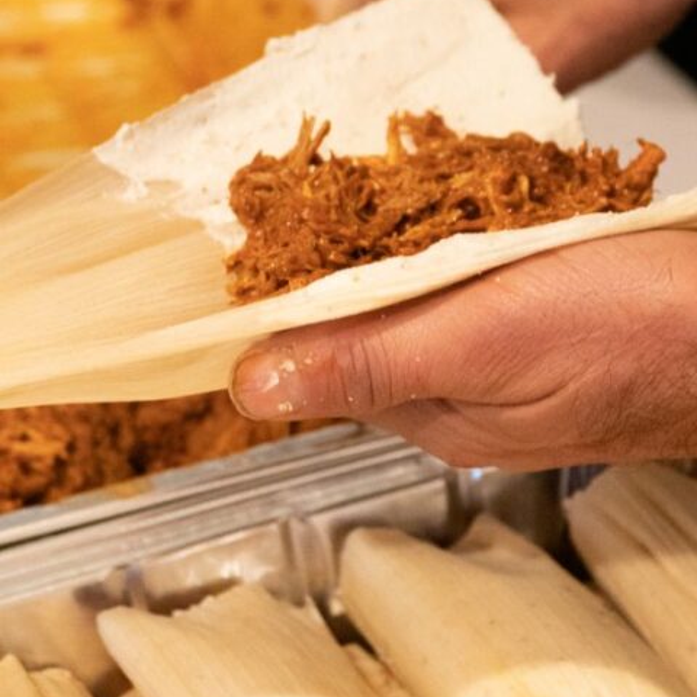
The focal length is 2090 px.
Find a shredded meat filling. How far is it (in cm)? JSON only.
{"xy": [413, 196], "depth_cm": 55.3}
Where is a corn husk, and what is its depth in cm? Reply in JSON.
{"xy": [536, 678], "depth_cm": 54.2}
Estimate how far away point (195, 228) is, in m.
0.586
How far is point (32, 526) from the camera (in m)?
0.572
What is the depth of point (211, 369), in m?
0.535
